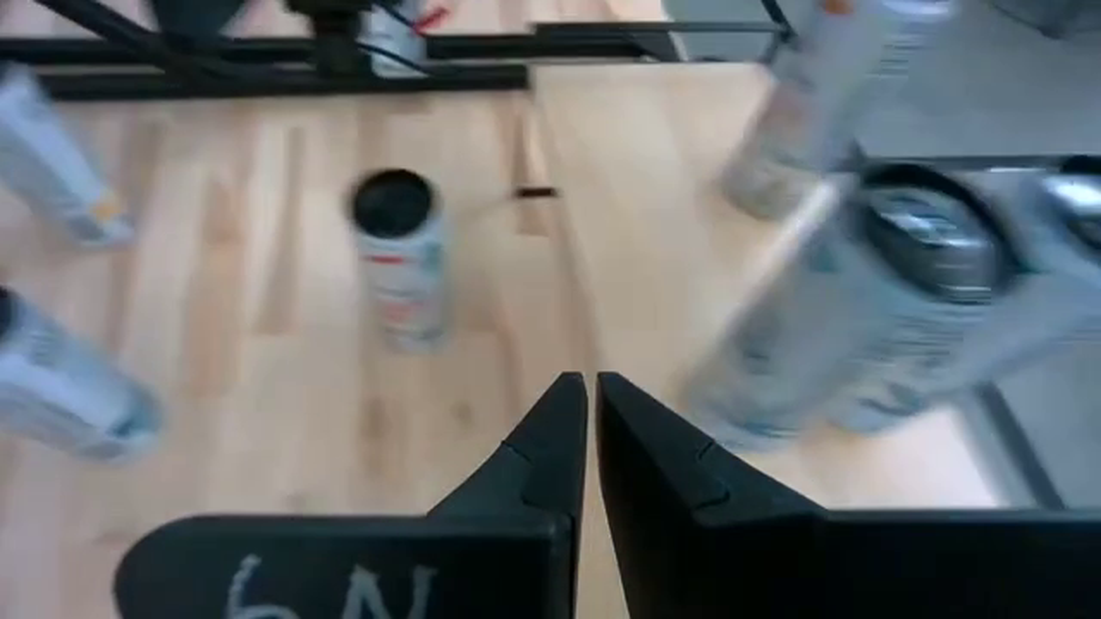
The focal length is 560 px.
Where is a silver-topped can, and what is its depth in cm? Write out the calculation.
Pixel: (399, 224)
Endpoints: (364, 267), (443, 253)
Size in the image = √((443 − 364)² + (267 − 253)²) = 80 px
True size ≈ 5.0 cm
Distance from the camera = focal length × true size / size in the image = 560 × 5.0 / 80 = 35.0 cm
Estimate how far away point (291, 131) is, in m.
0.561
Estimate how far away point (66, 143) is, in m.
0.396
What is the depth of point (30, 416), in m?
0.301
